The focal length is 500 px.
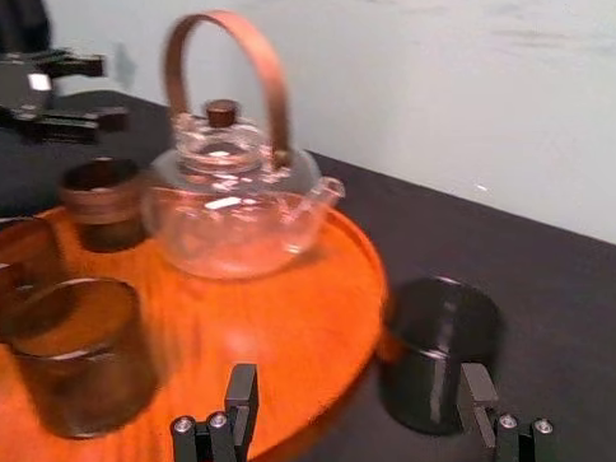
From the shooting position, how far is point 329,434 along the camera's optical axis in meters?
0.268

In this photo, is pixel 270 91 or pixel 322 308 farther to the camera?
pixel 322 308

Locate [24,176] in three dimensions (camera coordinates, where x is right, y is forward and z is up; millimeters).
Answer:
(-322, 590, 62)

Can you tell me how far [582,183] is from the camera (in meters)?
0.418

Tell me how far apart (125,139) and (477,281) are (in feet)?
1.657

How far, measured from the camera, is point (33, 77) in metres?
0.405

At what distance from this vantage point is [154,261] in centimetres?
41.7

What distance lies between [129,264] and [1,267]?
0.358 feet

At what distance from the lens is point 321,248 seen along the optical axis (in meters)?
0.419

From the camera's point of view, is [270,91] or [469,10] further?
[469,10]

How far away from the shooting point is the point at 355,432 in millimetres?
268

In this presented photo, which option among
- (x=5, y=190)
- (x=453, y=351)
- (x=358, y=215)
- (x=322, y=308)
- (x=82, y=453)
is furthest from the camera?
(x=5, y=190)

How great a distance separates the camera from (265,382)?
0.978 ft

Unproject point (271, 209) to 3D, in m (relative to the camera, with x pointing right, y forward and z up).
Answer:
(-0.025, 0.360, 0.015)

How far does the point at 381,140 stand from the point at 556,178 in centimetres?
19.0

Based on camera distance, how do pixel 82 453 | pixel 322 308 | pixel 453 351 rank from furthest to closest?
pixel 322 308 > pixel 453 351 > pixel 82 453

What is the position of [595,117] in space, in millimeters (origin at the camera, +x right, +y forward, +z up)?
(233, 390, 92)

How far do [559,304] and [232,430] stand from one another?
0.280m

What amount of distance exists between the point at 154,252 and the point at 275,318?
0.460 ft

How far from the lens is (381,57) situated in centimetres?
50.7

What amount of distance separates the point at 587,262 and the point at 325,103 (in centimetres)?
33.0

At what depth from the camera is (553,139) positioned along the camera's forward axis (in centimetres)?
42.0

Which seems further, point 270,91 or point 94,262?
point 94,262
